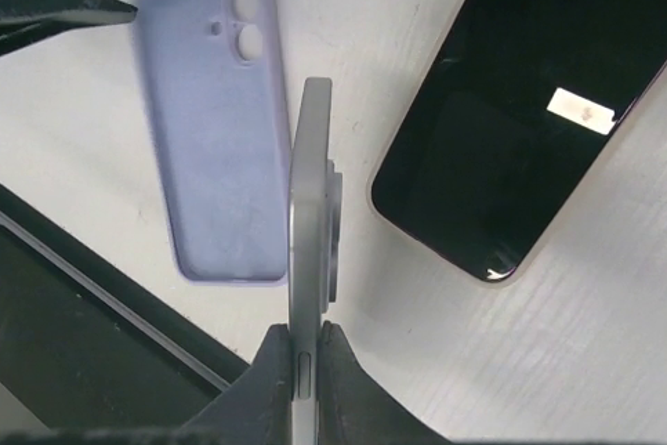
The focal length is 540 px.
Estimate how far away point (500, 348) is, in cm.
22.9
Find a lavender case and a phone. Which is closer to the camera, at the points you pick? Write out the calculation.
Lavender case: pixel (217, 104), depth ≈ 27.3 cm
Phone: pixel (569, 22), depth ≈ 18.1 cm
Compare the depths: 18.1 < 27.3
Answer: phone
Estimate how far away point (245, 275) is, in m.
0.290
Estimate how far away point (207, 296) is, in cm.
30.7
